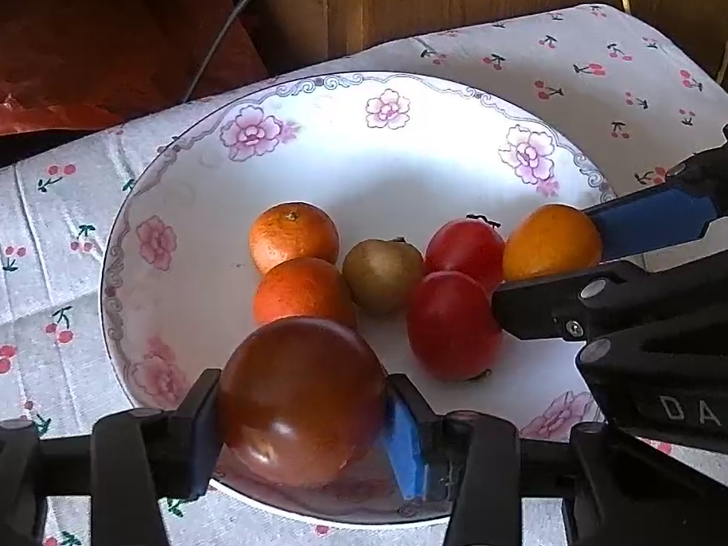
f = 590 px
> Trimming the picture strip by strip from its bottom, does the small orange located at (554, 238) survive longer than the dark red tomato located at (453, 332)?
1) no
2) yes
2) yes
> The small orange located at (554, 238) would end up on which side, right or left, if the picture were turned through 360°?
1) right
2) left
1) right
